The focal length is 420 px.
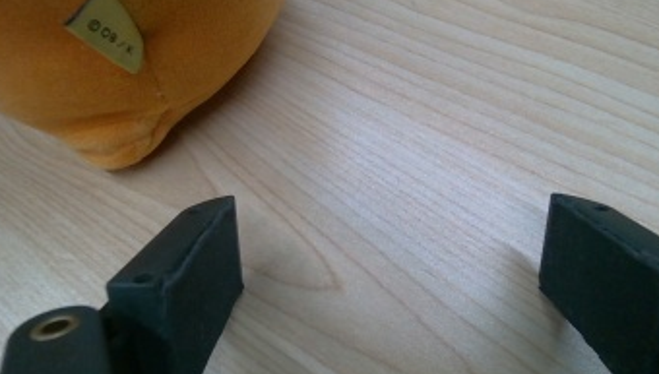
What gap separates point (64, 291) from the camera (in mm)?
108

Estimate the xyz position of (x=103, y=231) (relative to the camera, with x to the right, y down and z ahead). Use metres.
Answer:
(-0.060, 0.012, 0.116)

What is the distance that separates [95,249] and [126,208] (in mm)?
13

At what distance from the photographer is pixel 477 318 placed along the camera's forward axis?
99 millimetres

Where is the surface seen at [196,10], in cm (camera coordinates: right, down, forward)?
(-2.9, -3.8, 9.3)

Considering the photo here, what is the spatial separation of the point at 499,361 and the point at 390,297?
1.13 inches

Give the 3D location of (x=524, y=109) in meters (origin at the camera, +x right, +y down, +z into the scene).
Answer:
(0.062, -0.025, 0.130)

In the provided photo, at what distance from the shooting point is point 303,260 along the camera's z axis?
10.9 centimetres

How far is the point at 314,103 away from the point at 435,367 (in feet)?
0.276

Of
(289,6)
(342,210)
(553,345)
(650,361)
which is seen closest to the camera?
(650,361)

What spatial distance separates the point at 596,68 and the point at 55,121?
0.160 m

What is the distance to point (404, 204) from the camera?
4.55 inches

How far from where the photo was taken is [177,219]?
80mm

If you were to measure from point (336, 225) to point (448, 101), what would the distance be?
56 mm

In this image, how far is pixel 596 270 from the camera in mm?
70

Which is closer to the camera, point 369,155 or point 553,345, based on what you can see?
point 553,345

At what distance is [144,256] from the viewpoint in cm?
6.7

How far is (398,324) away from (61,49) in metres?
0.092

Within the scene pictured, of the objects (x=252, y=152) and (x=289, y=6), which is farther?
(x=289, y=6)

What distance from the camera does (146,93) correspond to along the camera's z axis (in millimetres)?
102

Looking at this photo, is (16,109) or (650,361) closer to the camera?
(650,361)

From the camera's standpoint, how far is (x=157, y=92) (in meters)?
0.103

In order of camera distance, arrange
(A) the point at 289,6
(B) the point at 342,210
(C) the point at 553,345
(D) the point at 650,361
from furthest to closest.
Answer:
1. (A) the point at 289,6
2. (B) the point at 342,210
3. (C) the point at 553,345
4. (D) the point at 650,361
